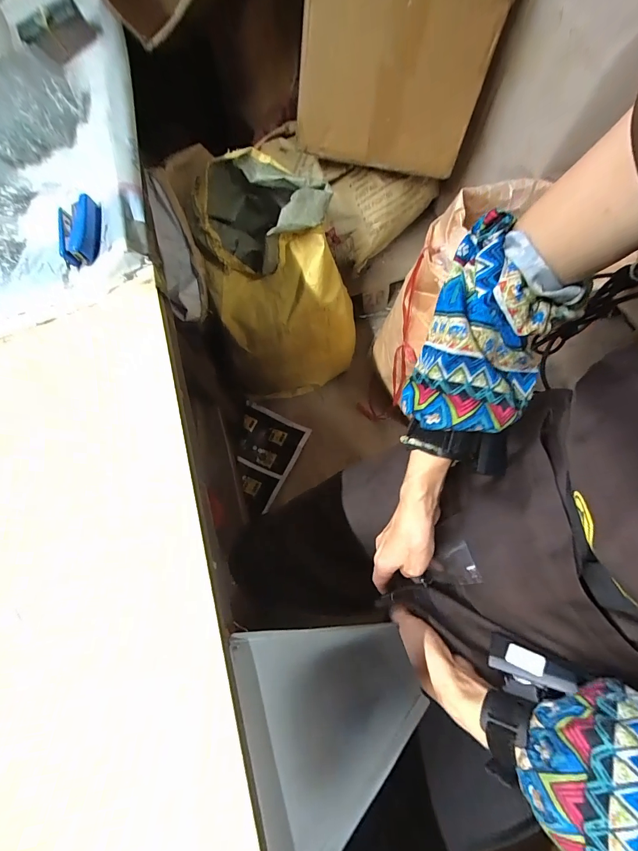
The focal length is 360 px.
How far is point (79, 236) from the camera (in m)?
0.402
